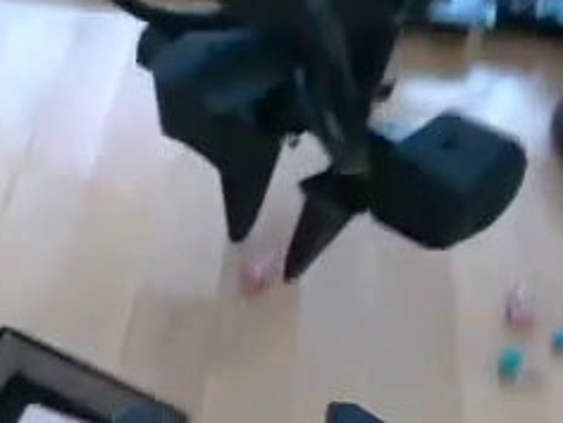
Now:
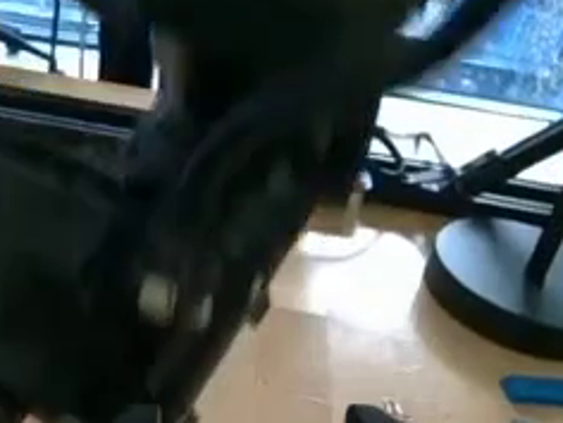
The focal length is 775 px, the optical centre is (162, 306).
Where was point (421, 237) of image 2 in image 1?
[550, 77]
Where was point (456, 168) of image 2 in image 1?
out of view
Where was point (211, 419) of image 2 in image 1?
[334, 322]
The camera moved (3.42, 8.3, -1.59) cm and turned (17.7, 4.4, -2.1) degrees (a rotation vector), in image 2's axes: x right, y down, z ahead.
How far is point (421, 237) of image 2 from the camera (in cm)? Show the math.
In image 1: (550, 77)
Lens distortion: small
Corrected for the turn = (550, 77) rotated by (-17.7, -4.4, 2.1) degrees = (468, 338)
Shift in y = 338 - 237 = 101 px
Pixels from centre = 338 - 306 = 32 px
Depth = (focal length * move down - pixels from centre * move ahead) / shift = (775 * 8.3 - 32 * (-1.59)) / 101 = (6432.5 - (-50.88)) / 101 = 6483.38 / 101 = 64.2 cm
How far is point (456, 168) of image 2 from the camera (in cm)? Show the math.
In image 1: out of view, so can't triangulate
Depth by eye: about 68.9 cm
